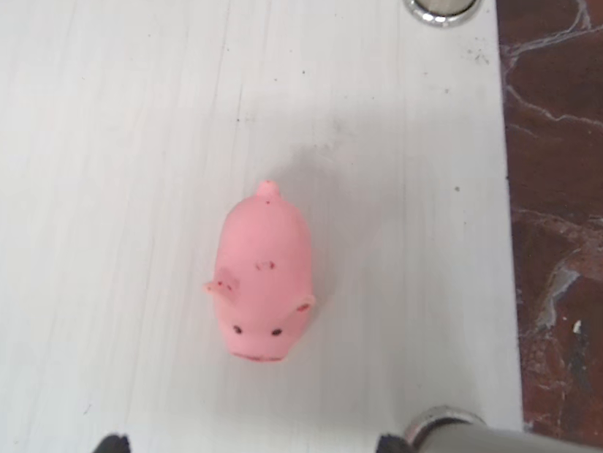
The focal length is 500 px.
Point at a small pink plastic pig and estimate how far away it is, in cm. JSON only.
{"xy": [262, 283], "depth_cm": 14.5}
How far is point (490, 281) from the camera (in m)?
0.162
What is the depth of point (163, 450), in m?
0.156
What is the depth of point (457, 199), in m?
0.172
